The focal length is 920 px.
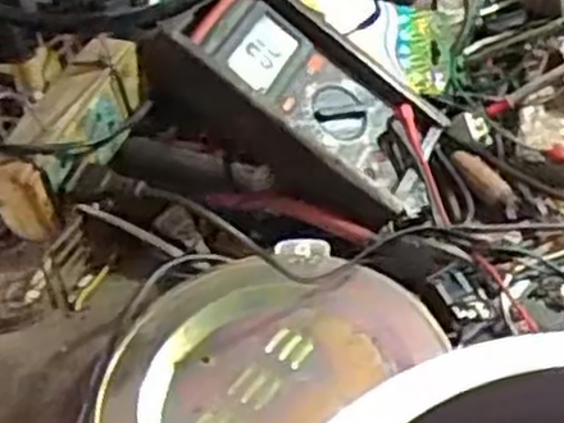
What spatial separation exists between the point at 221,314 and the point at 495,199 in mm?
222

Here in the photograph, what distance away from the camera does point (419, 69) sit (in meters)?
0.732

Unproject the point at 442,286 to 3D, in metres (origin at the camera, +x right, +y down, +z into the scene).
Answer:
(0.102, 0.048, 0.586)

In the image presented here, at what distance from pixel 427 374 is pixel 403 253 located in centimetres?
29.0

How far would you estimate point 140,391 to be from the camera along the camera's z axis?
0.553 m

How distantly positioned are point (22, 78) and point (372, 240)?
24.9 cm

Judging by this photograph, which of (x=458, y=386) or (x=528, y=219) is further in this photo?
(x=528, y=219)

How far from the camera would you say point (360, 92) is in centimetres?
66.8

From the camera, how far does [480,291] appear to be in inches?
23.75

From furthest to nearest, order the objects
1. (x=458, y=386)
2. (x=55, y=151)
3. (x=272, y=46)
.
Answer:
(x=272, y=46), (x=55, y=151), (x=458, y=386)

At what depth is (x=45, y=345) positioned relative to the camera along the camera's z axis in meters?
0.615

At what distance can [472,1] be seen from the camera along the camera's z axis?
0.807 metres

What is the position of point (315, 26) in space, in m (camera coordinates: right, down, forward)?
(0.025, -0.139, 0.684)

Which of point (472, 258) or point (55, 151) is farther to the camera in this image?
point (472, 258)

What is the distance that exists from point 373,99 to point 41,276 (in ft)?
0.851

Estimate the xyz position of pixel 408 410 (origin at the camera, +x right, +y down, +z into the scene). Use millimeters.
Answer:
(42, 66, 310)

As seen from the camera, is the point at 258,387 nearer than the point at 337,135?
Yes

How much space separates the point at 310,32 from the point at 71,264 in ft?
0.779

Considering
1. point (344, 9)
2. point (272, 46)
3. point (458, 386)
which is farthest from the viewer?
point (344, 9)

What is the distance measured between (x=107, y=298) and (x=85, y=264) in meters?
0.040

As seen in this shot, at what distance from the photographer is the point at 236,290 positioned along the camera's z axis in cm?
59.9

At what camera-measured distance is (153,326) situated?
58.9cm

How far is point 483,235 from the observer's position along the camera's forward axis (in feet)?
2.074
